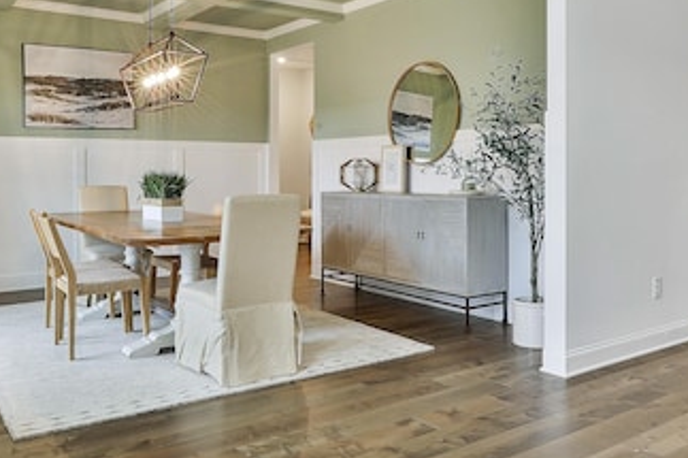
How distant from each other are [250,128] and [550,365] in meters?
4.75

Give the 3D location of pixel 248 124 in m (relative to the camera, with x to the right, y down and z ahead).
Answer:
(-1.09, -1.19, 7.40)

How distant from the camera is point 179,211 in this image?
4332 mm

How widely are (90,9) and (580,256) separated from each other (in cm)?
509

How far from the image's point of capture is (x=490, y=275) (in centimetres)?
480

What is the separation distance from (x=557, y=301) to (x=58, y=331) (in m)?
2.98

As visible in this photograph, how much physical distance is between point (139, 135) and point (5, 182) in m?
1.32

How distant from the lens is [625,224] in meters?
3.82

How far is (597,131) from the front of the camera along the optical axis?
11.8 ft

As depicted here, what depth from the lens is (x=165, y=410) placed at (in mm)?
3079

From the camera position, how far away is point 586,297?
3.65 m

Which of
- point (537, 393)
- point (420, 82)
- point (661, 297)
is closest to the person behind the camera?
point (537, 393)

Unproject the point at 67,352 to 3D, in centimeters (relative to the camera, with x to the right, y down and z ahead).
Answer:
(-163, 72, 394)

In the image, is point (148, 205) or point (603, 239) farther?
point (148, 205)

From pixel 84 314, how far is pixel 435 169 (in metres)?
2.92

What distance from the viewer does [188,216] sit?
4853mm

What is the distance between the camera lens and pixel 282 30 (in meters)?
7.17

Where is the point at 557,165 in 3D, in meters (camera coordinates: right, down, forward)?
(1.13, -0.35, 3.50)

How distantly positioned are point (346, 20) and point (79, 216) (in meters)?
3.10

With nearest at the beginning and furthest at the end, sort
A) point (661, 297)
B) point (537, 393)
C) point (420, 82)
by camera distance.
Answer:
point (537, 393) < point (661, 297) < point (420, 82)

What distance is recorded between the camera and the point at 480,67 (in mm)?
5069

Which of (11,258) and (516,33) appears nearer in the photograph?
(516,33)

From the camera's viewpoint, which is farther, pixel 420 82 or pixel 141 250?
pixel 420 82
